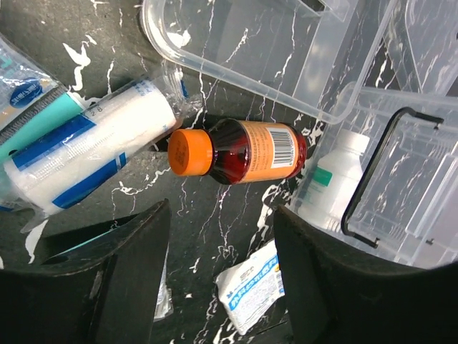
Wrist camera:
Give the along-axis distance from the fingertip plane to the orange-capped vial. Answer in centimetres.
4.1
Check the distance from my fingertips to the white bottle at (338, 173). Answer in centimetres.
16.6
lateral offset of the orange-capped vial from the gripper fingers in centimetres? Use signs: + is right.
1.1
